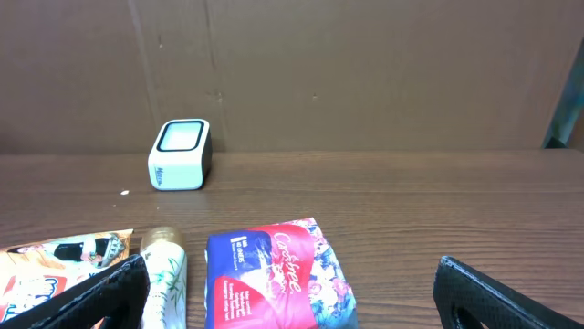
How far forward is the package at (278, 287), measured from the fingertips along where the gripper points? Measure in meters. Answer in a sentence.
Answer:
Ignoring sideways offset, the package at (278, 287) is ahead of the fingertips along the gripper's axis by 0.106 meters.
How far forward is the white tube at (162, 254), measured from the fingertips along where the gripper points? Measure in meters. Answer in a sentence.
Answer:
Ignoring sideways offset, the white tube at (162, 254) is ahead of the fingertips along the gripper's axis by 0.154 meters.
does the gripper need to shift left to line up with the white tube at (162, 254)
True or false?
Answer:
true
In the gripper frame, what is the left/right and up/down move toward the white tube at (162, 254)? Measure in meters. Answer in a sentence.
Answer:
Aligning the claw with the white tube at (162, 254) in gripper coordinates takes 0.126 meters to the left and 0.131 meters down.
